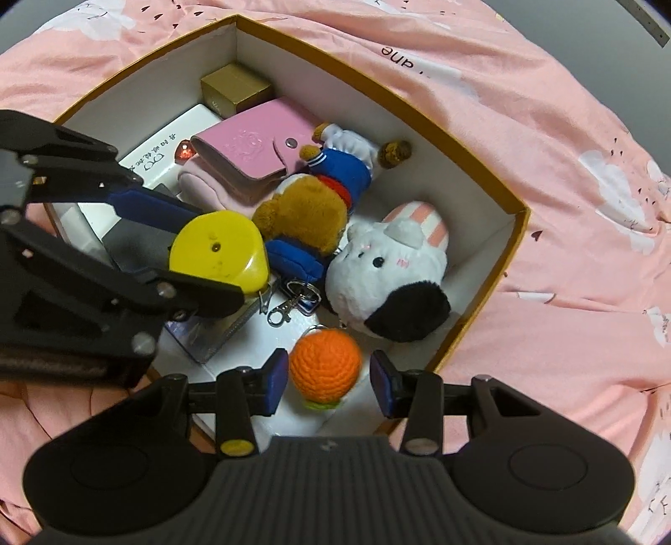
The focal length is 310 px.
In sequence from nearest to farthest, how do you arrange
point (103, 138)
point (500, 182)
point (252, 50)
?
point (500, 182) < point (103, 138) < point (252, 50)

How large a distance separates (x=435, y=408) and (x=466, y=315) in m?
0.090

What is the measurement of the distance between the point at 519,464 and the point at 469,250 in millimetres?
211

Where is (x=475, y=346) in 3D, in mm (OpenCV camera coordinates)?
(102, 49, 207)

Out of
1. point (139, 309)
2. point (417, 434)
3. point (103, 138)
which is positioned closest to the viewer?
point (417, 434)

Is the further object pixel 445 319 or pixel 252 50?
pixel 252 50

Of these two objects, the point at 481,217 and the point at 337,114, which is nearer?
the point at 481,217

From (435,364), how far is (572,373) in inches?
5.53

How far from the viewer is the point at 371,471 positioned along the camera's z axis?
4.7 centimetres

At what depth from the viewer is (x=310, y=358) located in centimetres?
13.1

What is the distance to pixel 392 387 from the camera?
95 millimetres

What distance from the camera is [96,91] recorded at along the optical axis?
0.156 m

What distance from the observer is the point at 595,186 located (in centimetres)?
33.1

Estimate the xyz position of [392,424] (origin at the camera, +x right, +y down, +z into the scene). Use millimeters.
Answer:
(25, 61, 121)

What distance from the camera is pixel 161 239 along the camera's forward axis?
0.212 m

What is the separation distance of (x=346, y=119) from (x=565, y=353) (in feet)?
0.831

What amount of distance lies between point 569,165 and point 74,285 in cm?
50.1

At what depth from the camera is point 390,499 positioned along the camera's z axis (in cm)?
4.0

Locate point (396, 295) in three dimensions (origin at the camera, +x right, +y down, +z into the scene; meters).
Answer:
(0.036, 0.010, 0.181)

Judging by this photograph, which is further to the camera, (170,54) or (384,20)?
(384,20)

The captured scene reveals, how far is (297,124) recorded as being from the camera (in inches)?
9.36

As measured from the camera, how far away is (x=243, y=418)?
6.7cm

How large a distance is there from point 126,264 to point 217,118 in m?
0.160
